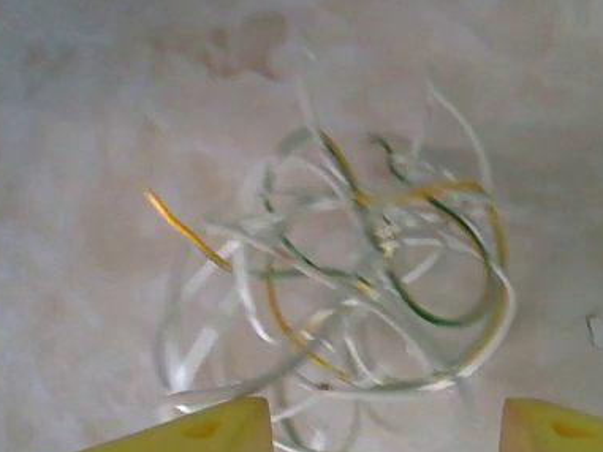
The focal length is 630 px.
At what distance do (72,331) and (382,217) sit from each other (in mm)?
152

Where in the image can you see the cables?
(352, 283)

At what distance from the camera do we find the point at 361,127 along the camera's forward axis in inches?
7.65

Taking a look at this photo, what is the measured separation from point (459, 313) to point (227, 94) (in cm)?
12.3

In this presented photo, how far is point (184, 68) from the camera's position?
0.25 meters

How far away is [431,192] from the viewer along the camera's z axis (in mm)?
172

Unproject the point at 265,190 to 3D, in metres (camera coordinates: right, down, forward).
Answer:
(-0.012, -0.012, 0.215)

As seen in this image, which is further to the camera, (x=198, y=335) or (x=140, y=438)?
(x=198, y=335)

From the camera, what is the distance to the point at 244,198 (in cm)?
22.1

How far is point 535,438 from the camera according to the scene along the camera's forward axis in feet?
0.24

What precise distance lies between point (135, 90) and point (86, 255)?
7.2 cm

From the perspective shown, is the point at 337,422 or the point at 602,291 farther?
the point at 337,422

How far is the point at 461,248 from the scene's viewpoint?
0.548ft

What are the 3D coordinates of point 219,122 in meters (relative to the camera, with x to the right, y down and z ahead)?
(-0.030, -0.039, 0.235)

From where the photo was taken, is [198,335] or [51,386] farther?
[51,386]

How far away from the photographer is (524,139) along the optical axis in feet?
0.53

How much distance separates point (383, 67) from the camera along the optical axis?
192mm

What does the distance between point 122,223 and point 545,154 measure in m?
0.17
